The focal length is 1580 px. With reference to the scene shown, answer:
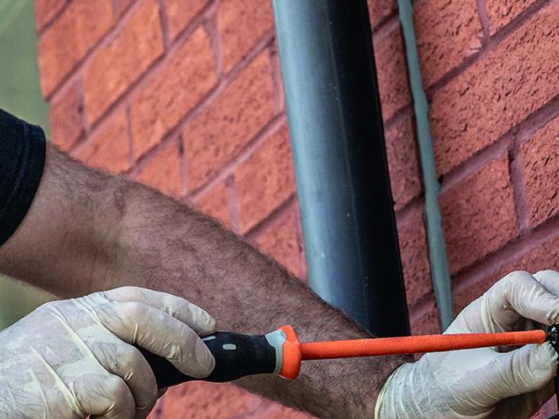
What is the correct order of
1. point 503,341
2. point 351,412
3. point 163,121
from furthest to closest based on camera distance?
point 163,121 → point 351,412 → point 503,341

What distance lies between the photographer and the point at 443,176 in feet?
6.08

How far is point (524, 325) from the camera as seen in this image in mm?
1502

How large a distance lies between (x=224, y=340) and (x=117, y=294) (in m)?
0.12

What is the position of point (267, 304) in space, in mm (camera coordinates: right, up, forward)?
(-13, -105, 1760)

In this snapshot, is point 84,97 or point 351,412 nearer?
point 351,412

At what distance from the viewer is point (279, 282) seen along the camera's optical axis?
1764mm

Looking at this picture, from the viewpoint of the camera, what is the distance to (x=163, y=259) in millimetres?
1860

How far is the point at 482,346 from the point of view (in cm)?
140

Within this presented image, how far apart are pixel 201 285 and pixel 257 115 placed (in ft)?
1.28

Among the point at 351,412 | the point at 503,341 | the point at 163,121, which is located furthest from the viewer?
the point at 163,121

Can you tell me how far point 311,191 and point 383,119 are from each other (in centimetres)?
19

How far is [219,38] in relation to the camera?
224cm

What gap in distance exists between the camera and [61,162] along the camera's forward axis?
1969 mm

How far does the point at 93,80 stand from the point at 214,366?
1249 mm

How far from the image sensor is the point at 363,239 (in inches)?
69.0

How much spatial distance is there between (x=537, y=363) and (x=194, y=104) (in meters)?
0.99

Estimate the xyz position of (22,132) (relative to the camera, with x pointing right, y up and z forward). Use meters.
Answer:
(-0.32, 0.10, 1.95)

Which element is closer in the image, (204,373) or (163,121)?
(204,373)

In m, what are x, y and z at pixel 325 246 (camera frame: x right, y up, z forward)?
(0.05, -0.04, 1.76)

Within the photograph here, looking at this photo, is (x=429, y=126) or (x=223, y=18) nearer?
(x=429, y=126)

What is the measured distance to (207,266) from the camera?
1822 millimetres

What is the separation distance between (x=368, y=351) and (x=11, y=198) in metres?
0.68
